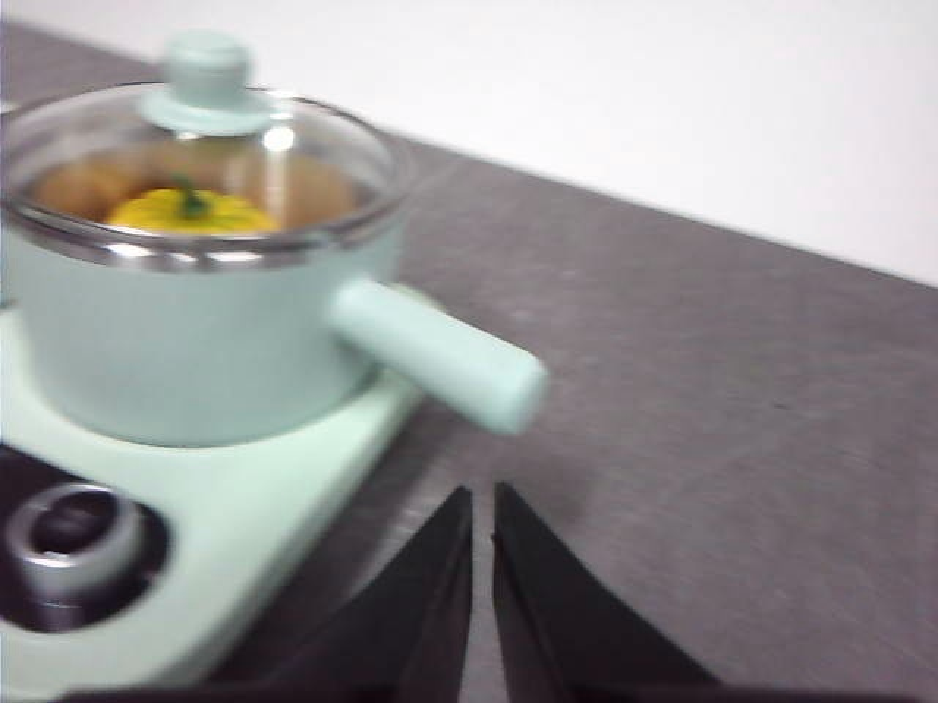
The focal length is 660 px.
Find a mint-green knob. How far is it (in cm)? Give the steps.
Position in the image: (207, 101)
Opposite edges: (201, 133), (216, 33)
Apparent span = √((216 - 201)² + (133 - 33)²) = 101 px
Actual span ≈ 3.9 cm
Distance from the camera = focal length · actual span / apparent span = 660 · 3.9 / 101 = 25.5 cm
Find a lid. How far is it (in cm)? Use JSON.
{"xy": [298, 169], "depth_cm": 32.1}
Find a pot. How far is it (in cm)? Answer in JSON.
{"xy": [173, 336], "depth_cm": 22.8}
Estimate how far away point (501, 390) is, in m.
0.220
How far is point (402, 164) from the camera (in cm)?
28.8
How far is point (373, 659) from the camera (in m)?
0.070
